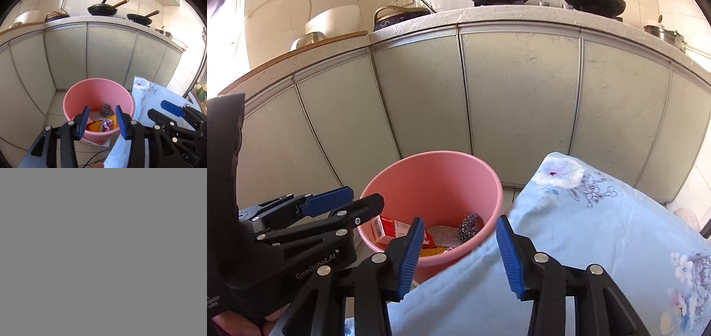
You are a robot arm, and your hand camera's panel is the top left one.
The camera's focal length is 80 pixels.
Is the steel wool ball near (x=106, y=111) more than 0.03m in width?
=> Yes.
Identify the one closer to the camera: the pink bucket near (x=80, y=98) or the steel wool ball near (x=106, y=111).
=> pink bucket
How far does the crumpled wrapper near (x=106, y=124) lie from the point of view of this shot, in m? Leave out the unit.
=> 0.313
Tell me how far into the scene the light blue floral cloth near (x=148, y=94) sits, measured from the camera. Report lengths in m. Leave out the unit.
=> 0.299
